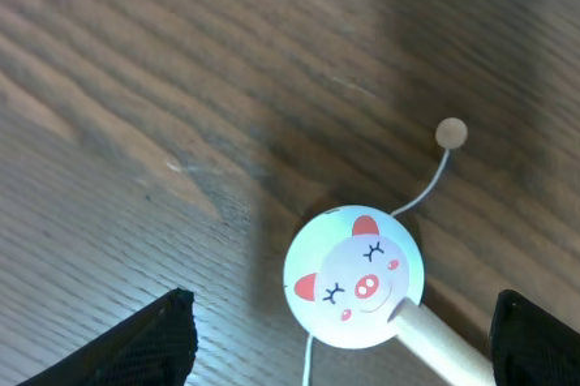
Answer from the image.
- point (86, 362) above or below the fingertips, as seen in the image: below
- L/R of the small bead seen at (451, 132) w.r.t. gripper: right
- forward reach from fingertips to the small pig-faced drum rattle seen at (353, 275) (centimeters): 4.6
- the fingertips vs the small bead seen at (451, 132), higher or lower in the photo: lower
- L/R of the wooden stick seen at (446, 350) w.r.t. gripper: right
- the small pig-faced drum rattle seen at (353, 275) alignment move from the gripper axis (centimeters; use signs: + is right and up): (0.7, -2.8)
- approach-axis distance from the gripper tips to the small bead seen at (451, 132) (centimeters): 8.5
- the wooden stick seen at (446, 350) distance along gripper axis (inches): 1.4
